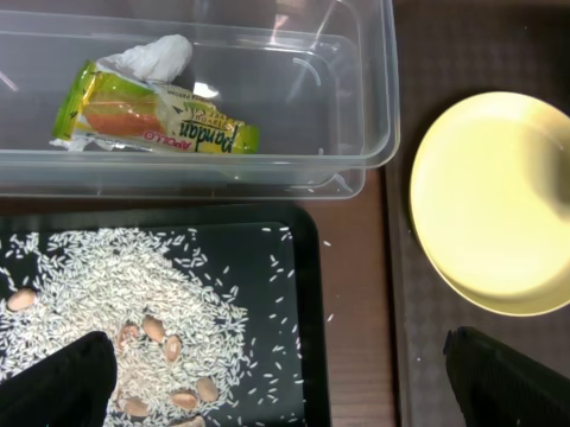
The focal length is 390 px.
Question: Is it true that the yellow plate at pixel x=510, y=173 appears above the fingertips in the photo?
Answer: Yes.

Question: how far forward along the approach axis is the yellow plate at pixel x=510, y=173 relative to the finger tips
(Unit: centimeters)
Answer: Looks like 24.9 centimeters.

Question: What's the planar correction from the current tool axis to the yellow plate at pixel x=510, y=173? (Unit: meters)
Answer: Shift 0.206 meters to the right and 0.044 meters down.

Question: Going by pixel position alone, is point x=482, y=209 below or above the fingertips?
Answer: In the 2D image, point x=482, y=209 is above the fingertips.

